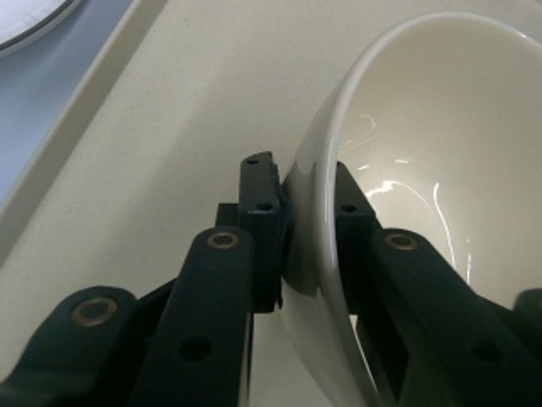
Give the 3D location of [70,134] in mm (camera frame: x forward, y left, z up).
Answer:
(148, 82, 28)

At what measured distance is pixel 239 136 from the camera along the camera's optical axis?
0.172 meters

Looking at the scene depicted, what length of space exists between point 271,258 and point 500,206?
0.098 meters

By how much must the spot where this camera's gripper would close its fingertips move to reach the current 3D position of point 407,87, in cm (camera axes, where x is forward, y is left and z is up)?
(2.1, -4.5, 3.6)

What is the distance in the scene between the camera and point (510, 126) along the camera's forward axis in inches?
4.86

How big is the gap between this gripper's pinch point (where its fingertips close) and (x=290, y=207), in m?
0.017

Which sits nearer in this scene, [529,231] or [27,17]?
[529,231]

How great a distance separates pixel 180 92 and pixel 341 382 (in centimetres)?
13.8

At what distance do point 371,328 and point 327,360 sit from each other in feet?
0.047

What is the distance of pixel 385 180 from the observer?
0.160 meters

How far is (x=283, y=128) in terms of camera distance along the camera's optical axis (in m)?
0.177

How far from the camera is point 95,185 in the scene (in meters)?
0.155

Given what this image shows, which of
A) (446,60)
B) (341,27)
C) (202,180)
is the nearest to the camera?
(446,60)

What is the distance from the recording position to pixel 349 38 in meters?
0.191

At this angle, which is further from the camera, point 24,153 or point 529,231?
point 24,153

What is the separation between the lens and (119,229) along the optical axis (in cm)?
15.5

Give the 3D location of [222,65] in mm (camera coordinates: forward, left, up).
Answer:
(173, 23, 65)

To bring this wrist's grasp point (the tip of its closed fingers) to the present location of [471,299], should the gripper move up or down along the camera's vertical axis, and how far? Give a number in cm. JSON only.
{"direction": "down", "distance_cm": 2.0}

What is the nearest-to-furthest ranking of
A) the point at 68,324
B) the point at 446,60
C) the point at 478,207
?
1. the point at 68,324
2. the point at 446,60
3. the point at 478,207

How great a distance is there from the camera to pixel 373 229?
0.259 ft

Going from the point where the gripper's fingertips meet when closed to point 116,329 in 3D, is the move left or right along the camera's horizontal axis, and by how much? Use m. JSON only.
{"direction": "left", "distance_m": 0.027}

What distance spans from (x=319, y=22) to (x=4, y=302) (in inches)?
7.49

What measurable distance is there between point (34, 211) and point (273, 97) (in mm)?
115

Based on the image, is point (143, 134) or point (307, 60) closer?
point (143, 134)

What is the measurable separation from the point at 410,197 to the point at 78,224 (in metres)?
0.140

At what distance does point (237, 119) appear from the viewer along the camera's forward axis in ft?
0.565

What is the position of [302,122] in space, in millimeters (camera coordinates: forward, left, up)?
(179, -15, 39)
